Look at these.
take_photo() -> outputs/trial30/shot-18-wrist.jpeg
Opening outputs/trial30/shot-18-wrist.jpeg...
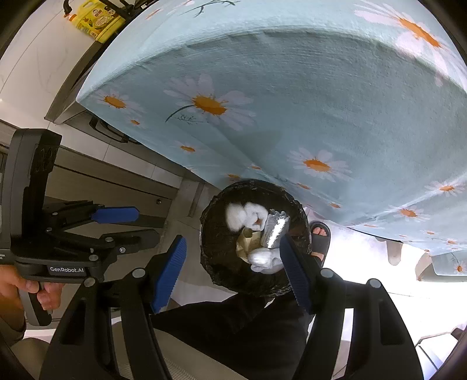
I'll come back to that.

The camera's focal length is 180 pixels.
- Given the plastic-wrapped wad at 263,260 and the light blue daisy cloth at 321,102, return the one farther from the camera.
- the plastic-wrapped wad
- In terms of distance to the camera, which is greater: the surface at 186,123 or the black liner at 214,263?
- the black liner at 214,263
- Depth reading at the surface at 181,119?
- 14.4 centimetres
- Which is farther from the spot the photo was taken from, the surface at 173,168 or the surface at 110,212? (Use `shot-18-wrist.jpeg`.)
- the surface at 173,168
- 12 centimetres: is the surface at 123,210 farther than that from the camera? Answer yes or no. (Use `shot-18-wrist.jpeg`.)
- yes
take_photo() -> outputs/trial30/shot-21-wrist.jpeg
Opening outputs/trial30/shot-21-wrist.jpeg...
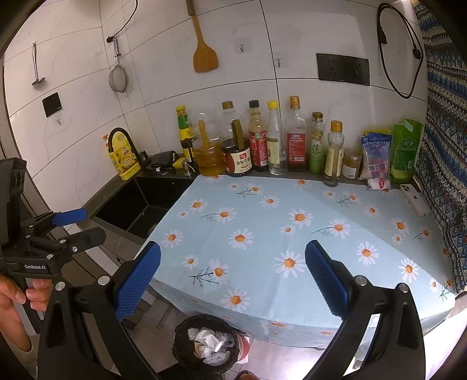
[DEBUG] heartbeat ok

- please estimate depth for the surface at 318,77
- 41.4 centimetres
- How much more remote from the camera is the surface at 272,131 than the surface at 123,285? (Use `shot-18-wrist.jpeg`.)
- 5.0 centimetres
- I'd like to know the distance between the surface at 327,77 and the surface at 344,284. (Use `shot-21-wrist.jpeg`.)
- 56.7 centimetres
